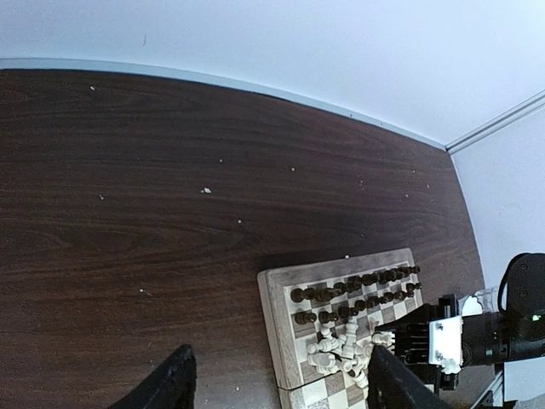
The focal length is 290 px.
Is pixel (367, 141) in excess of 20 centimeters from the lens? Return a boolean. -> True
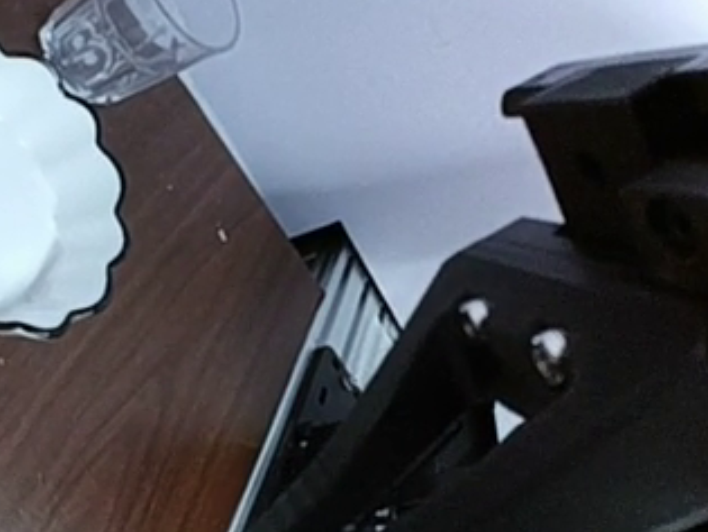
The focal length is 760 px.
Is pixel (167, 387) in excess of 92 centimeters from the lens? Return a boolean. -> False
